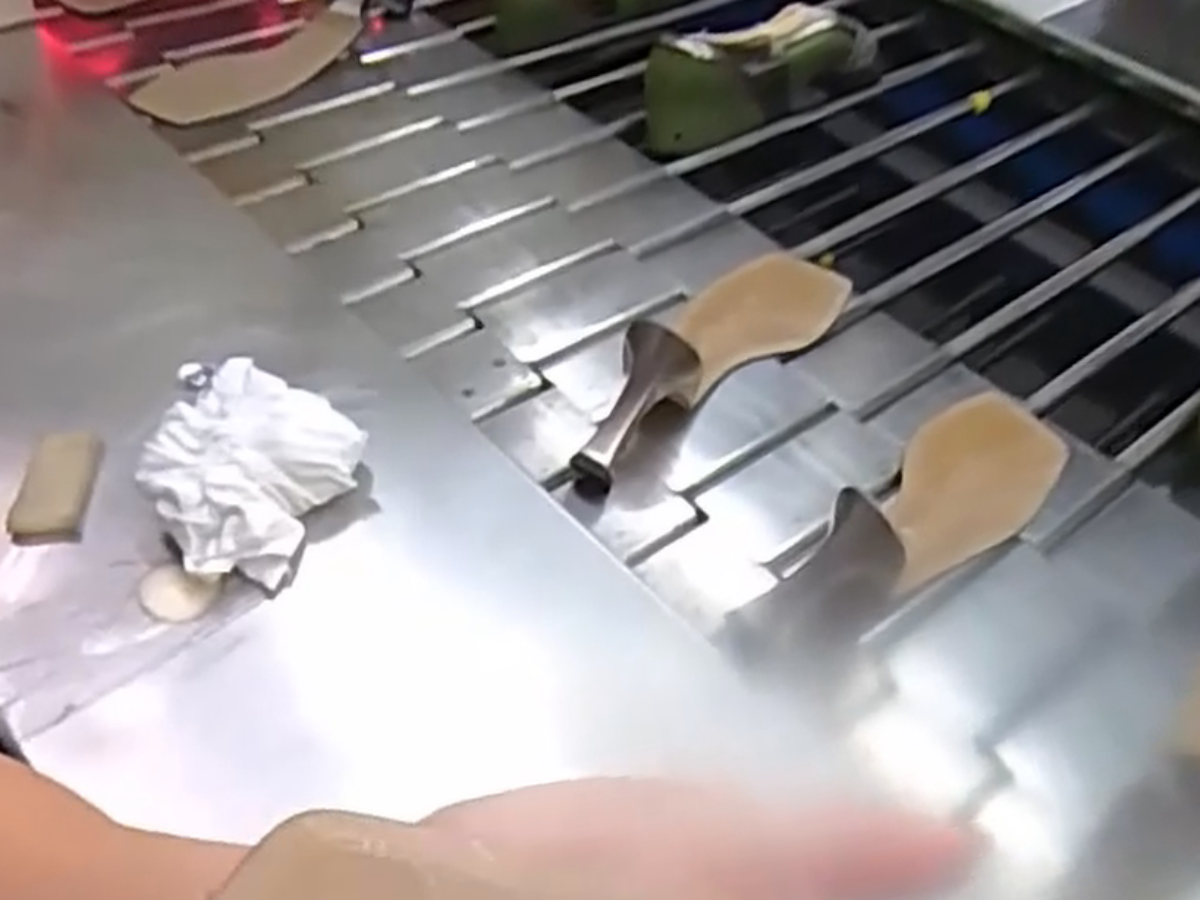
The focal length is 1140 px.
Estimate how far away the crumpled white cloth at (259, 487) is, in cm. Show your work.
Edge pixels: (314, 392), (191, 572)
Physical span: about 10.0 cm
Apparent span = sqrt((314 - 191)^2 + (572 - 392)^2) = 218 px
Depth = focal length * physical span / apparent span = 1140 * 10.0 / 218 = 52.3 cm
